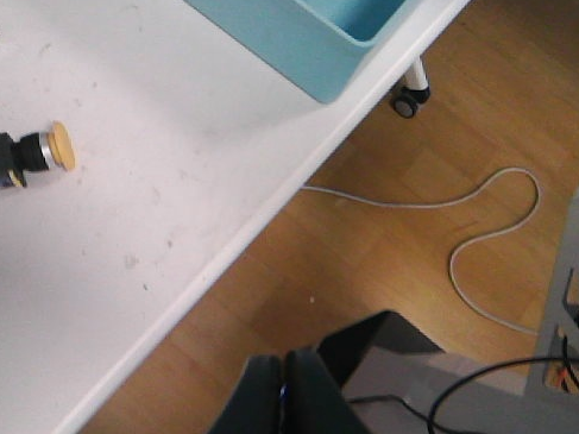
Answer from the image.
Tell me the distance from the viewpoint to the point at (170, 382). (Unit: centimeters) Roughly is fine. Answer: Somewhere near 115 cm.
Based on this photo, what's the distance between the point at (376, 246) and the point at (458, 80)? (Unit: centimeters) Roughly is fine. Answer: About 50 cm, straight-line.
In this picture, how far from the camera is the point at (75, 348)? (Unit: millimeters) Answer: 402 mm from the camera.
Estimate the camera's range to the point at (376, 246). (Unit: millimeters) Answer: Its depth is about 1305 mm.
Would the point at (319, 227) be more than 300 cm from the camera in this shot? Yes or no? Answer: No
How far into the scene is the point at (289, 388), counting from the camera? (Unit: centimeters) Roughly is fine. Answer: 10 cm or so.
